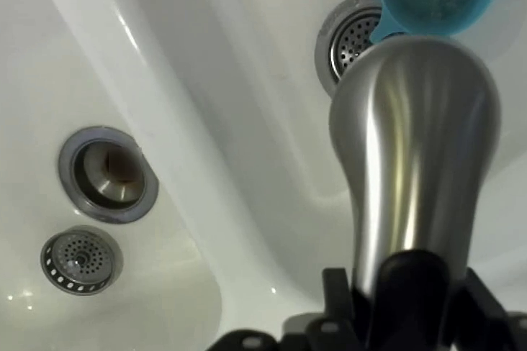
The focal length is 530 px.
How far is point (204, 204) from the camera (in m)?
0.410
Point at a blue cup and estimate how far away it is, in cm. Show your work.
Position in the image: (433, 3)
Edges: (382, 9), (484, 9)
Size in pixels = 484 - 382 = 102 px
True size ≈ 8.5 cm
Distance = focal length · true size / size in pixels = 530 · 8.5 / 102 = 44.2 cm
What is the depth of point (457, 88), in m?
0.140
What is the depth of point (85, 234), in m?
0.607
